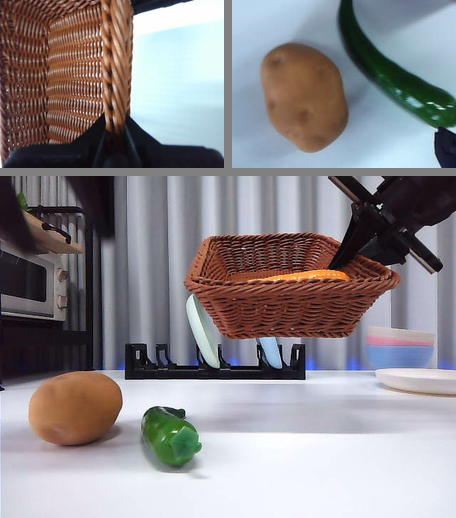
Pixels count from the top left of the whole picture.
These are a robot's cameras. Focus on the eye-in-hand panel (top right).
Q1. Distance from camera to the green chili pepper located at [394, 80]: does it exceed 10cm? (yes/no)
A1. yes

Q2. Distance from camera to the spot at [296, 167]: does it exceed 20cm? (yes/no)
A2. yes

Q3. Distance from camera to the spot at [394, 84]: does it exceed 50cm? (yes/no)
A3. no

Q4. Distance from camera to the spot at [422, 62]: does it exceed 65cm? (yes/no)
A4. no

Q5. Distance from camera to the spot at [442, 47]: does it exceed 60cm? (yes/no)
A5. no

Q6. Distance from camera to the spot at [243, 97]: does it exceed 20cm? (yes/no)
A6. yes

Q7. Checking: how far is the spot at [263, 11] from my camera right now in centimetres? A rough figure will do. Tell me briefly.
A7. Maybe 30cm.

